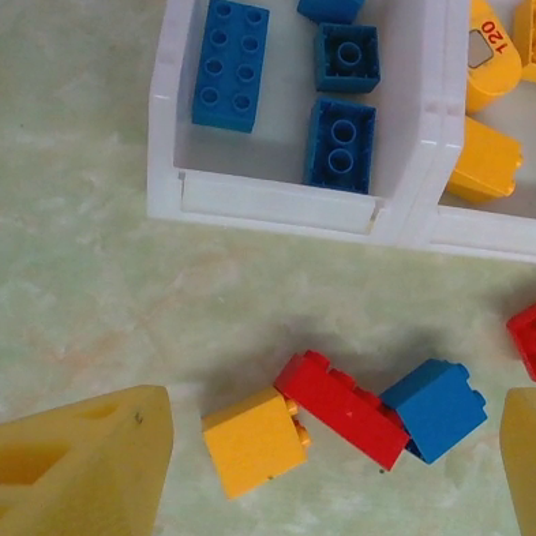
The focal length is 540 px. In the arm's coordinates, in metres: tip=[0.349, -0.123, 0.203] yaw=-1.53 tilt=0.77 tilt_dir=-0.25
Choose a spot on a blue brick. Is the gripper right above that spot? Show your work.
Blue brick: pixel (235, 36)
Spot straight below the gripper: (240, 348)
Offset right in the image ~ -0.014 m
Offset up in the image ~ 0.159 m
Image right, in the arm's axes = (cos(yaw), sin(yaw)) = (cos(-1.53), sin(-1.53)) = (0.041, -0.999)
Image up, in the arm's axes = (-sin(yaw), cos(yaw)) = (0.999, 0.041)
Move = offset right * image right + offset up * image up = -0.014 * (0.041, -0.999) + 0.159 * (0.999, 0.041) = (0.158, 0.021) m
Target = tip + move = (0.349, -0.123) + (0.158, 0.021) = (0.507, -0.102) m
Length of the move = sqrt(0.158**2 + 0.021**2) = 0.159 m
Lined up (within 0.02 m)? 0.159 >= 0.02, so no
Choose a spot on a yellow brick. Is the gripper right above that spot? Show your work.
Yellow brick: pixel (255, 441)
Spot straight below the gripper: (240, 348)
Offset right in the image ~ 0.005 m
Offset up in the image ~ -0.039 m
Image right, in the arm's axes = (cos(yaw), sin(yaw)) = (cos(-1.53), sin(-1.53)) = (0.041, -0.999)
Image up, in the arm's axes = (-sin(yaw), cos(yaw)) = (0.999, 0.041)
Move = offset right * image right + offset up * image up = 0.005 * (0.041, -0.999) + (-0.039) * (0.999, 0.041) = (-0.039, -0.007) m
Target = tip + move = (0.349, -0.123) + (-0.039, -0.007) = (0.310, -0.130) m
Length of the move = sqrt((-0.039)**2 + (-0.007)**2) = 0.040 m
Lined up (within 0.02 m)? 0.040 >= 0.02, so no
